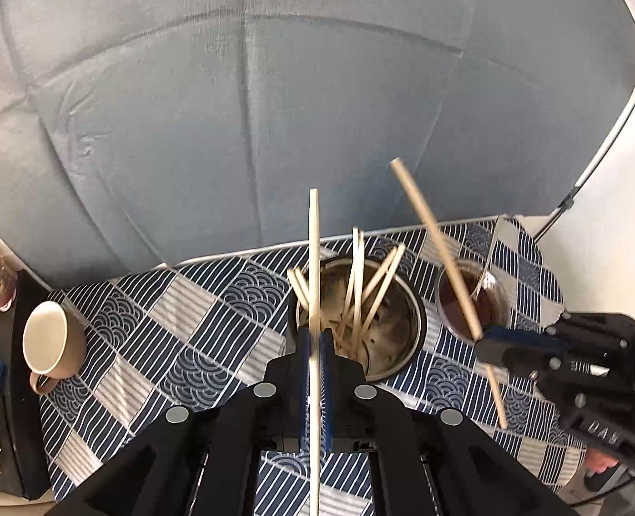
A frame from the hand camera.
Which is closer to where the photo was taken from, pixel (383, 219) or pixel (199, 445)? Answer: pixel (199, 445)
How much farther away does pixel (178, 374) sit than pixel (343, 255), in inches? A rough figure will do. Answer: 3
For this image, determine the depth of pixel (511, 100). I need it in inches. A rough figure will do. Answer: 10
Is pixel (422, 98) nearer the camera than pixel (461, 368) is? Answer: yes
